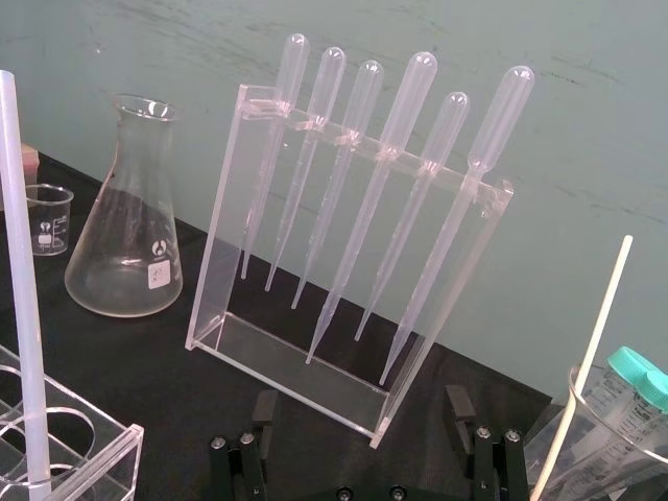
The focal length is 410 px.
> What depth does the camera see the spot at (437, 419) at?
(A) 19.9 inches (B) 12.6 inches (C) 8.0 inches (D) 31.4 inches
B
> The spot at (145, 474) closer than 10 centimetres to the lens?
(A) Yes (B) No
B
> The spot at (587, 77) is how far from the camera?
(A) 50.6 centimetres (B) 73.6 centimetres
A
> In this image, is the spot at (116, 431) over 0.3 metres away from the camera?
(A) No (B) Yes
A
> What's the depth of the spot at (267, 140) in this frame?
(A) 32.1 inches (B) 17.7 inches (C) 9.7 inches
C
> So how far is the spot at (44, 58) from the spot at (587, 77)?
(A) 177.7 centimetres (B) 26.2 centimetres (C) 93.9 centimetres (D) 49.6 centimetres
C
